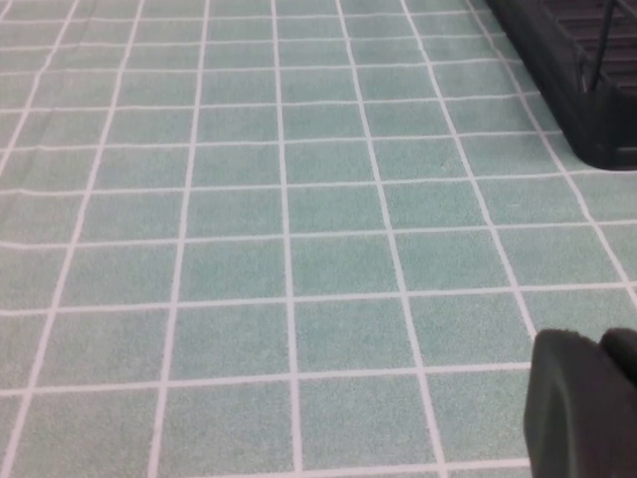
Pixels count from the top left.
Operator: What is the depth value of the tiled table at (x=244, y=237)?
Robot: 0.342 meters
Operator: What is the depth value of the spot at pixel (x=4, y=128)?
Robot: 0.422 meters
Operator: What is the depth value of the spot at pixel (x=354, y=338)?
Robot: 0.291 meters
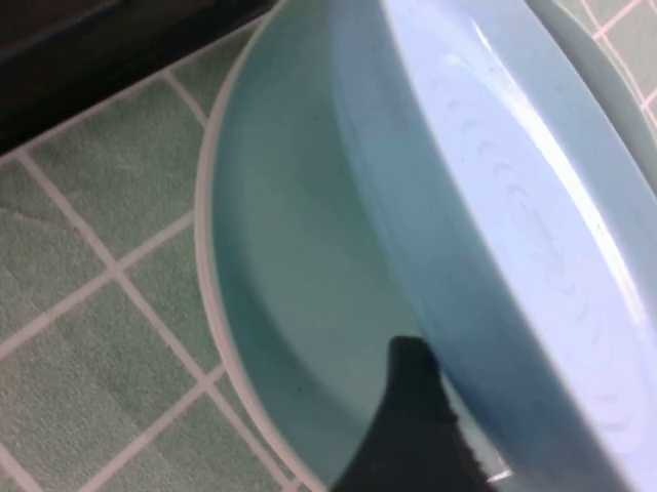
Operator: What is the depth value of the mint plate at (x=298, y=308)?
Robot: 0.189 meters
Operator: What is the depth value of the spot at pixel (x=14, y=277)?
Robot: 0.161 meters
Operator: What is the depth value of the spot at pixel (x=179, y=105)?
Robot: 0.189 meters
